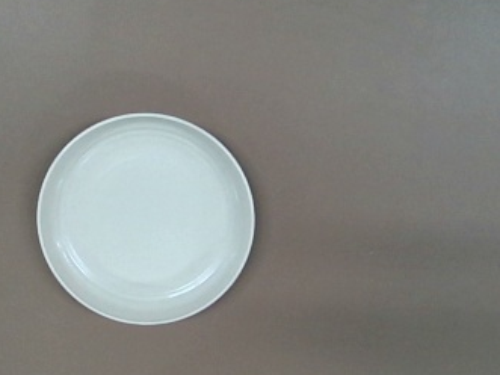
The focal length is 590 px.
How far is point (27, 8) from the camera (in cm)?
51.6
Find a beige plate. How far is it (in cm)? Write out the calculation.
Pixel: (145, 220)
Opposite edges: (37, 219), (256, 219)
Span in pixels = 256 − 37 = 219 px
Physical span ≈ 20.2 cm
Distance from the camera = focal length × physical span ÷ span in pixels = 590 × 20.2 ÷ 219 = 54.4 cm
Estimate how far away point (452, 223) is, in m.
0.556
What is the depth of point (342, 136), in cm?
53.9
